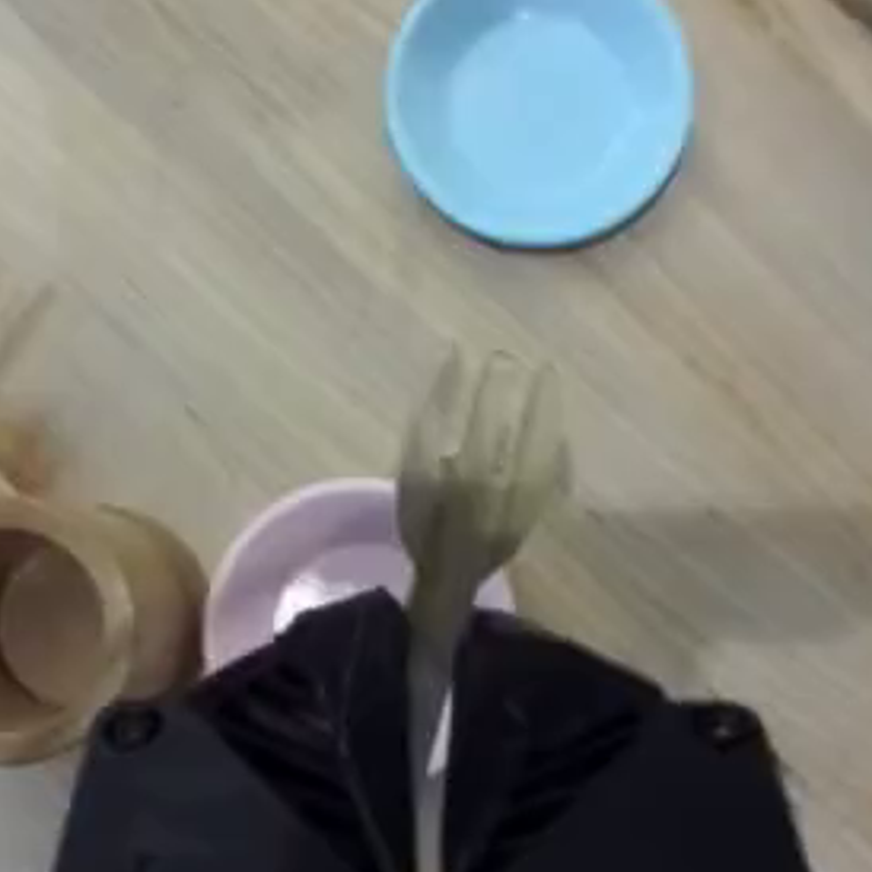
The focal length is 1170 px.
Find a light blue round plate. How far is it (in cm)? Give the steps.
Position in the image: (539, 77)
Edges: (386, 120), (689, 120)
Size in pixels = 689 - 386 = 303 px
Physical size ≈ 7.7 cm
Depth = focal length · physical size / size in pixels = 1170 · 7.7 / 303 = 29.7 cm
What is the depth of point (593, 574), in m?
0.305
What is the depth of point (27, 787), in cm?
30.6
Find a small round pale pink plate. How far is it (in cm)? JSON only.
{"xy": [319, 552], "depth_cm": 30.1}
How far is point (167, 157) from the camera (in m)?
0.312
